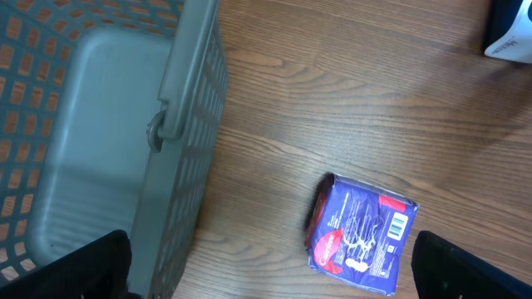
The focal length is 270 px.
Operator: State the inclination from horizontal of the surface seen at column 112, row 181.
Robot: approx. 0°
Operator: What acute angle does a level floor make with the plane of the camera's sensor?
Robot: approx. 3°
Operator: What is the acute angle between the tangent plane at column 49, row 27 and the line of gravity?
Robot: approx. 6°
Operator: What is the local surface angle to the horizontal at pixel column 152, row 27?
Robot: approx. 89°
